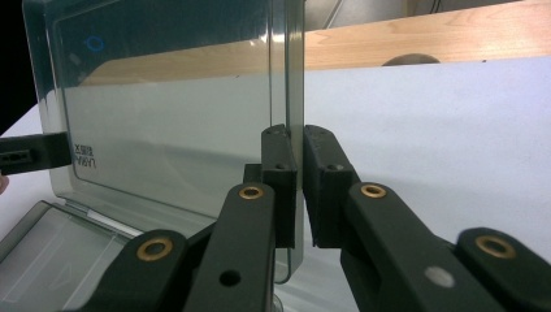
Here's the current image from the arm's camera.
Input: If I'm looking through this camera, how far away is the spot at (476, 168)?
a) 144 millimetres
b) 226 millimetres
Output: a
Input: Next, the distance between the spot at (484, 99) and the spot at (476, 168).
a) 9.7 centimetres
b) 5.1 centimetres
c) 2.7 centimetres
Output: b
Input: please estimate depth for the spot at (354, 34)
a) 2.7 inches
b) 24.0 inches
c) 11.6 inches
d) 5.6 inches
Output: c
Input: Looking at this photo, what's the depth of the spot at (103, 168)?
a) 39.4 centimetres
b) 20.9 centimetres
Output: b
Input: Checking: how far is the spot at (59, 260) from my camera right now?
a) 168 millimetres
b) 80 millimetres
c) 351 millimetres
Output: a
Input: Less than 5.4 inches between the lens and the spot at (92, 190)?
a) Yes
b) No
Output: b
